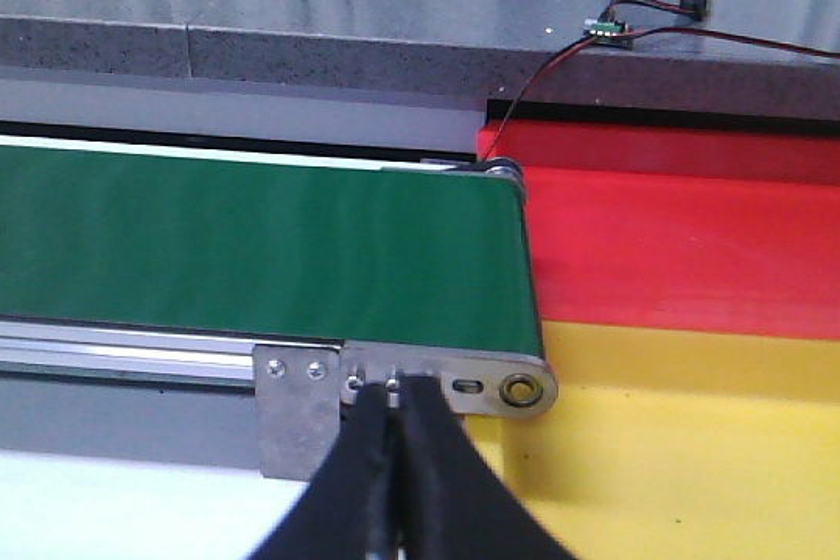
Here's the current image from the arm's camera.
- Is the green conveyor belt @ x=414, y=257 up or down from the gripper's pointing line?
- The gripper should go down.
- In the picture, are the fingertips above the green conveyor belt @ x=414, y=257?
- No.
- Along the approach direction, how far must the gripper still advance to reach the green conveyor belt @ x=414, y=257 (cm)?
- Something like 22.2 centimetres.
